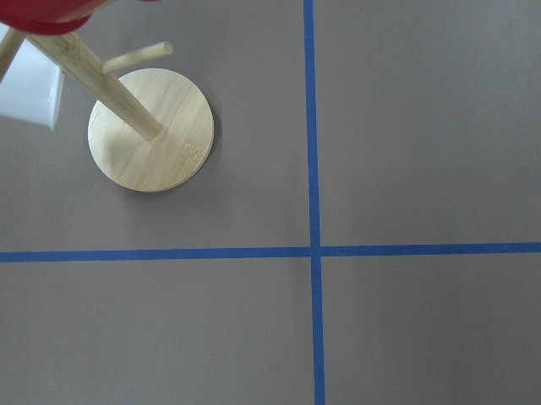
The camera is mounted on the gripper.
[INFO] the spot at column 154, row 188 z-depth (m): 0.39
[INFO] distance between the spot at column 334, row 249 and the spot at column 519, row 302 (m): 0.19
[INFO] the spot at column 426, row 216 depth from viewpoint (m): 0.39
